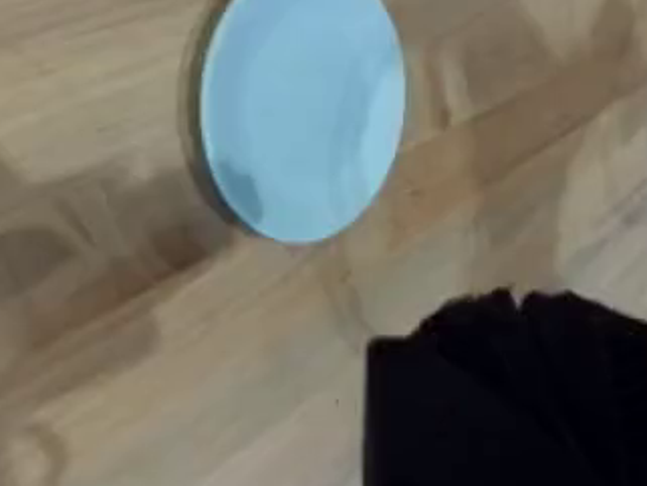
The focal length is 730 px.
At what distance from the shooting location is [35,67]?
22.9cm

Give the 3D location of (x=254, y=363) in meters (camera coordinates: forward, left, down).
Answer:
(0.319, 0.030, 0.053)

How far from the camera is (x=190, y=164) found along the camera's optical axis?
0.905ft

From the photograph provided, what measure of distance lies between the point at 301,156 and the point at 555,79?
8.80 inches

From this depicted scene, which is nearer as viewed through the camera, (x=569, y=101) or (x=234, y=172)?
(x=234, y=172)

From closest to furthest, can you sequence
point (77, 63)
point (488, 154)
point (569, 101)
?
1. point (77, 63)
2. point (488, 154)
3. point (569, 101)

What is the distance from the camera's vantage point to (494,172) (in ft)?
1.41

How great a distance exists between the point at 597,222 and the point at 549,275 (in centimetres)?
7.4

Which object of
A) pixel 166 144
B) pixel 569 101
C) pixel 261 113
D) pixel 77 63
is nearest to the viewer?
pixel 77 63

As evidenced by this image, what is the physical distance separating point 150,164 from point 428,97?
163 mm

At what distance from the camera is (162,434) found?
11.40 inches

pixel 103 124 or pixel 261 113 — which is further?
pixel 261 113

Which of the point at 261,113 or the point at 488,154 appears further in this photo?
the point at 488,154

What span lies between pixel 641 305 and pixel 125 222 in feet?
1.74

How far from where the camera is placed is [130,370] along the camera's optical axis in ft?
0.90

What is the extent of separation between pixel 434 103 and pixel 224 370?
0.563 ft

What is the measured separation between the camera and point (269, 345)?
32.3 cm

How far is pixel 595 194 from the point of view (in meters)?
0.53

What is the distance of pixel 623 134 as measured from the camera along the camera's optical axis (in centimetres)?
54.8

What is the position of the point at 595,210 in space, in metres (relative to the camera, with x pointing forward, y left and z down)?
(0.540, -0.203, -0.024)

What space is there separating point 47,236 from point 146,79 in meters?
0.06

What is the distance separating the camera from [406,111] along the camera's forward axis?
360 millimetres

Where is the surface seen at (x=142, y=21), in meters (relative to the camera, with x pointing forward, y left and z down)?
(0.252, 0.061, -0.075)
